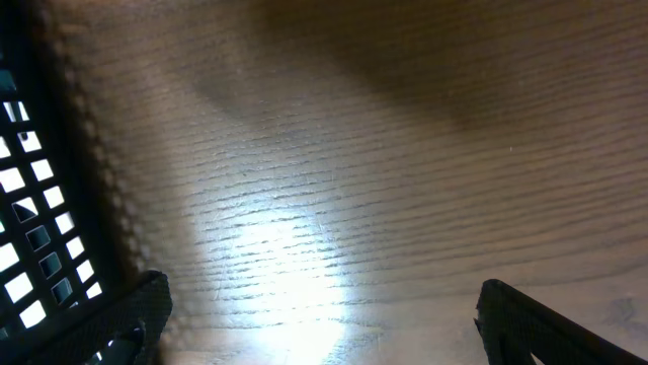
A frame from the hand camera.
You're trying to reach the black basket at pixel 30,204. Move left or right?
Left.
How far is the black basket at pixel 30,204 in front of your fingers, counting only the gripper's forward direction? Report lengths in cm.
4.3 cm.
